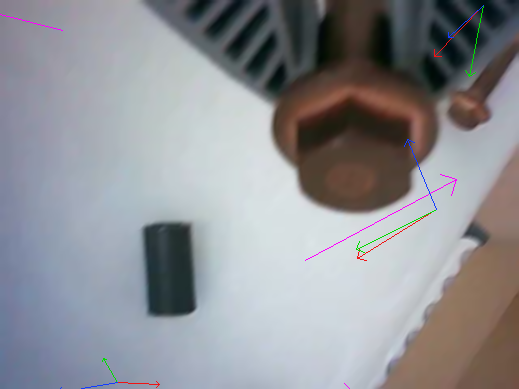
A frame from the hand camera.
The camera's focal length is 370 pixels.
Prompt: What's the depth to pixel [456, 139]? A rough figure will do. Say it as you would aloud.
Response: Twenty-eight centimetres.

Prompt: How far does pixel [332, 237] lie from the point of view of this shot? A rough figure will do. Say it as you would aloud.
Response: Thirty centimetres.

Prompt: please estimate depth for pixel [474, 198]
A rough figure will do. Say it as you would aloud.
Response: Twenty-seven centimetres.

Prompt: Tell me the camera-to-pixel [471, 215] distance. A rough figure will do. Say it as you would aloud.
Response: Twenty-seven centimetres.

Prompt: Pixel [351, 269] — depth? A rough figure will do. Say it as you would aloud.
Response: Thirty centimetres.

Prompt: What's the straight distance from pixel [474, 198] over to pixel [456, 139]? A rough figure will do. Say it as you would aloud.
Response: Five centimetres.

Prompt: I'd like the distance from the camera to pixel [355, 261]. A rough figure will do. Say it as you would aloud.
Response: Thirty centimetres.

